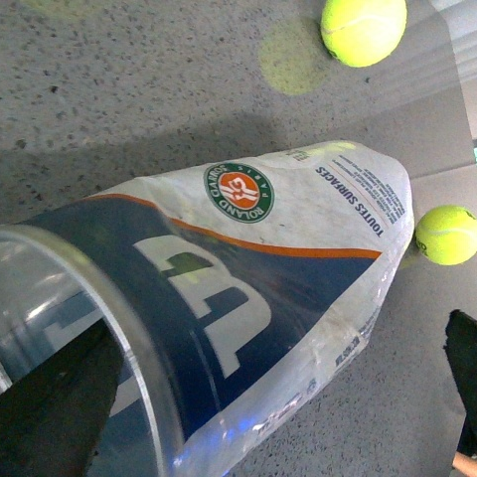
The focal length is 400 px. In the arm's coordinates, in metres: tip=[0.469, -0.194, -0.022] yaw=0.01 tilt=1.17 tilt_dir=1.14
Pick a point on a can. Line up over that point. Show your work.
Can: pixel (238, 277)
Where the gripper would land: (272, 329)
Gap right in the picture: about -0.005 m
Gap up in the picture: about 0.015 m
Picture right, in the arm's axes = (cos(yaw), sin(yaw)) = (cos(0.01), sin(0.01)) = (1.000, 0.010)
Picture up, in the arm's axes = (-sin(yaw), cos(yaw)) = (-0.010, 1.000)
Move = gap right * picture right + gap up * picture up = -0.005 * (1.000, 0.010) + 0.015 * (-0.010, 1.000) = (-0.005, 0.015) m
Target = tip + move = (0.469, -0.194) + (-0.005, 0.015) = (0.464, -0.179) m
Distance to move = sqrt((-0.005)^2 + 0.015^2) = 0.016 m
Lined up already (within 0.02 m)? 0.016 < 0.02, so yes
